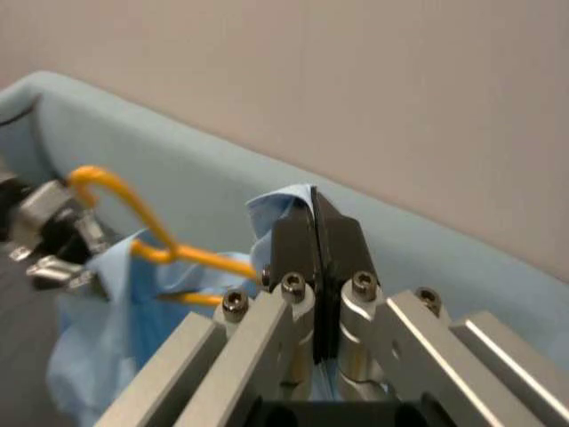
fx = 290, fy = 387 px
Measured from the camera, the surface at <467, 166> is 58.8 centimetres away.
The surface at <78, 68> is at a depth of 123.0 centimetres.
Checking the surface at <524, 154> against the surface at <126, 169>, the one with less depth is the surface at <524, 154>.
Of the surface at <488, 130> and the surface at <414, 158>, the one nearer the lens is the surface at <488, 130>.
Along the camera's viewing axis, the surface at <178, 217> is 92.3 centimetres out.
